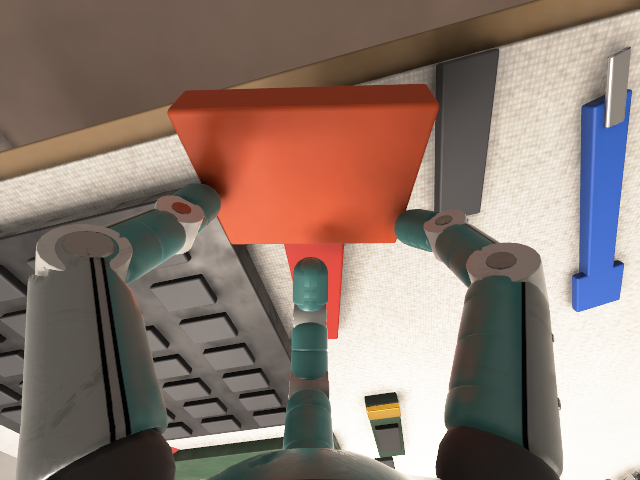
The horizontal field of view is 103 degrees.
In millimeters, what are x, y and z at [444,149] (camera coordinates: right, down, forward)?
(95, -69, 192)

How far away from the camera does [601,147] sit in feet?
0.639

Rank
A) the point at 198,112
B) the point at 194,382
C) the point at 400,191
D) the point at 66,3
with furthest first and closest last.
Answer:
the point at 66,3
the point at 194,382
the point at 400,191
the point at 198,112

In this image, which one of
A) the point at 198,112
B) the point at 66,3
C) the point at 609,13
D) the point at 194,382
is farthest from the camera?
the point at 66,3

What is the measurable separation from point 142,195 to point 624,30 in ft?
1.226

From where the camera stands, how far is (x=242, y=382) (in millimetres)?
324

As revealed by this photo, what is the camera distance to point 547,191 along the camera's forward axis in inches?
8.91

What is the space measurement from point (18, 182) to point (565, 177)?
18.40 inches

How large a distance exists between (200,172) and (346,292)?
0.214 meters

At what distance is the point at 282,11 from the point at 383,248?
805 millimetres

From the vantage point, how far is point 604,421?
48.0 centimetres

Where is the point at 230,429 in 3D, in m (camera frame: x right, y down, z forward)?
(-0.140, 0.297, 0.395)

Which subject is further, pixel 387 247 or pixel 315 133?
pixel 387 247

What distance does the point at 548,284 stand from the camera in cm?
28.7

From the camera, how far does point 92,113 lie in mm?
830

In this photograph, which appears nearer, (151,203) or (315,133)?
(315,133)

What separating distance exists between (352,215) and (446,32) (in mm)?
151

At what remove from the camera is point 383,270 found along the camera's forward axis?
271 mm

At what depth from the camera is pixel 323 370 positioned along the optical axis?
11.6 cm

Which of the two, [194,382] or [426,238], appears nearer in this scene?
[426,238]

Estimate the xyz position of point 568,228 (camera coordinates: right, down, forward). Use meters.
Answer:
(0.244, -0.011, 0.248)

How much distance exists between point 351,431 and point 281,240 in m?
0.500

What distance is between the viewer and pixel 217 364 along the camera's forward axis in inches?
11.91
